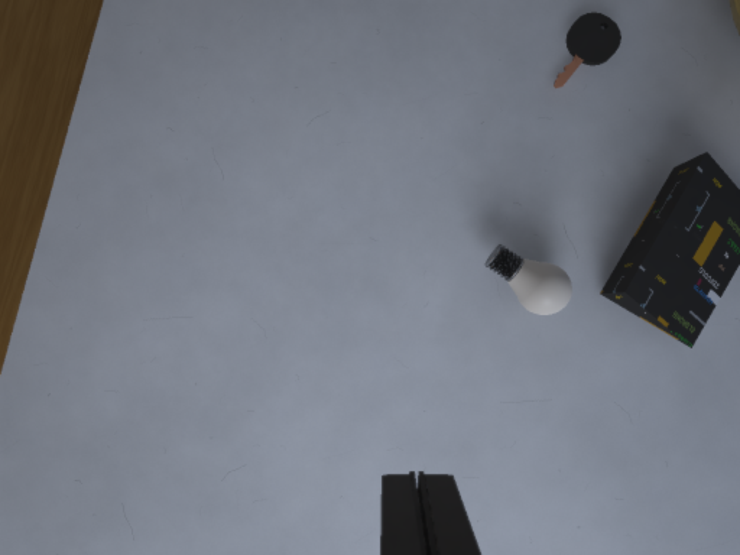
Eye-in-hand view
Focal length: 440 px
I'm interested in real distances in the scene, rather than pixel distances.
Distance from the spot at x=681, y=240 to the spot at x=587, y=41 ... 5 inches
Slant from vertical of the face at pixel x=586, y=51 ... 89 degrees
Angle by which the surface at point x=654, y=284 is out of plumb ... 66 degrees
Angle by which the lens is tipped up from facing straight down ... 4 degrees
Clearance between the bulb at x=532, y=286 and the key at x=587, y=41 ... 4 inches
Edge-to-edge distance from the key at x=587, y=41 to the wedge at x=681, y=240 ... 3 inches
